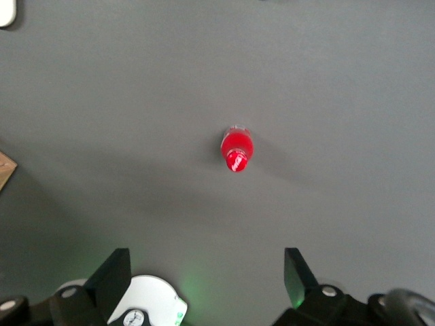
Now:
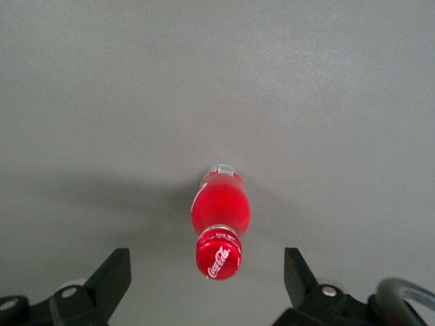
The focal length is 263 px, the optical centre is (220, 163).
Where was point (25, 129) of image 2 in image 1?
[114, 101]
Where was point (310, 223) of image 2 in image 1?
[293, 163]
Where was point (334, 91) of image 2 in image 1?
[310, 77]
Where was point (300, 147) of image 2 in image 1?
[287, 113]
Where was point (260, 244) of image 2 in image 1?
[260, 176]
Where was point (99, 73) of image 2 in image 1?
[160, 66]
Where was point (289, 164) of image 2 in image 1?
[280, 125]
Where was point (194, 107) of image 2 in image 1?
[219, 87]
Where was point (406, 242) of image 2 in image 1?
[356, 177]
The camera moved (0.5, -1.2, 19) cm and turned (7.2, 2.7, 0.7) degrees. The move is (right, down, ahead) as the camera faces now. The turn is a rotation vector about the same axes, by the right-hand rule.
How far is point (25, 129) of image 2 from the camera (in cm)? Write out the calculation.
In image 1: (114, 101)
Lens distortion: small
With the camera's turn undone = (114, 101) rotated by (-7.2, -2.7, -0.7) degrees = (101, 136)
Disparity in x = 101 - 25 = 76 px
Pixels from centre = 101 - 220 = -119 px
Depth = (focal length * move right - pixels from centre * move ahead) / disparity = (263 * 0.5 - (-119) * 19) / 76 = (131.5 - (-2261)) / 76 = 2392.5 / 76 = 31.5 cm
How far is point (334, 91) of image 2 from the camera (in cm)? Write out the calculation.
In image 1: (310, 77)
Lens distortion: small
With the camera's turn undone = (310, 77) rotated by (-7.2, -2.7, -0.7) degrees = (293, 112)
Disparity in x = 293 - 334 = -41 px
Pixels from centre = 293 - 220 = 73 px
Depth = (focal length * move right - pixels from centre * move ahead) / disparity = (263 * 0.5 - 73 * 19) / (-41) = (131.5 - 1387) / (-41) = -1255.5 / (-41) = 30.6 cm
